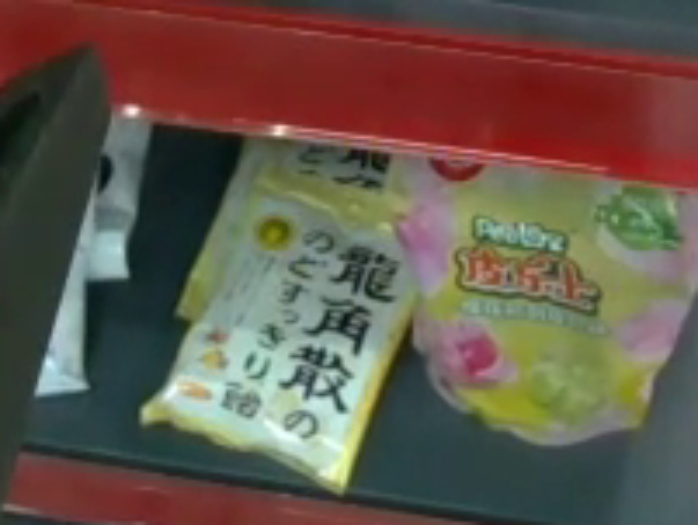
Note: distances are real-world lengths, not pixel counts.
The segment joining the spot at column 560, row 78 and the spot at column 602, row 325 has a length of 30 centimetres.
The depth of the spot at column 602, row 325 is 60 centimetres.
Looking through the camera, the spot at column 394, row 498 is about 68 centimetres away.
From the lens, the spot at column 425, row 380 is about 71 centimetres away.
